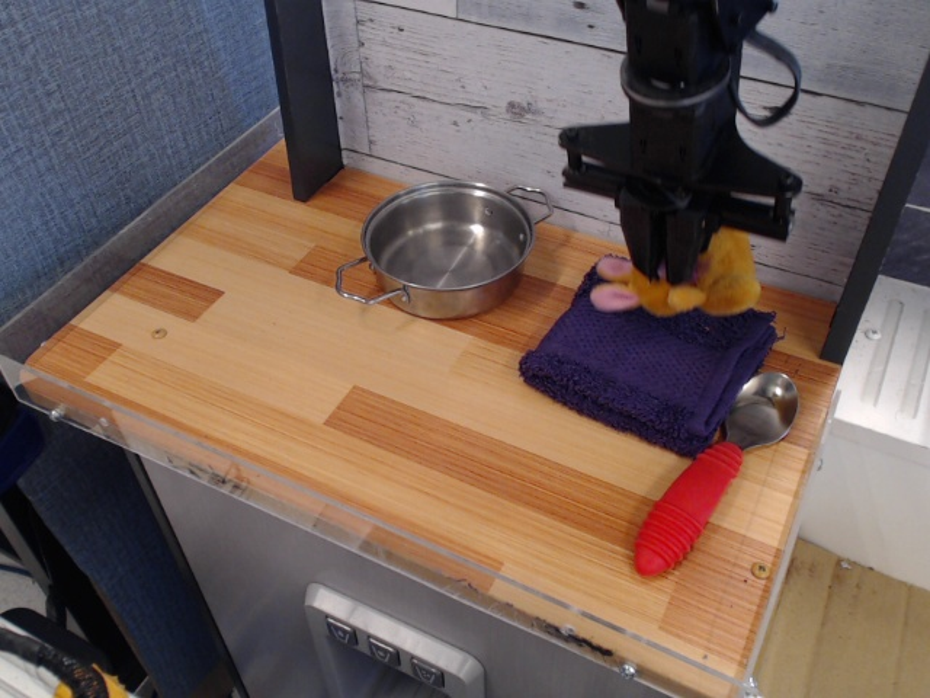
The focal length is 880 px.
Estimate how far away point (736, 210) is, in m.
0.366
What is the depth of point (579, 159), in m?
0.392
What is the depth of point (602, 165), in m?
0.397
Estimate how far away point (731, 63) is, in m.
0.344
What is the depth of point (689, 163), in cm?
34.9
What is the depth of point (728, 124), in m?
0.369
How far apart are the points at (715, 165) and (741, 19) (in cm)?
6.6
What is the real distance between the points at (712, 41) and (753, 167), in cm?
6.2
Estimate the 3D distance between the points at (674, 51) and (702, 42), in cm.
1.0
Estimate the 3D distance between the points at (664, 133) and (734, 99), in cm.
4.5
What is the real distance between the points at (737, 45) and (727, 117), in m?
0.054
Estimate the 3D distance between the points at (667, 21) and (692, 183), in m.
0.074
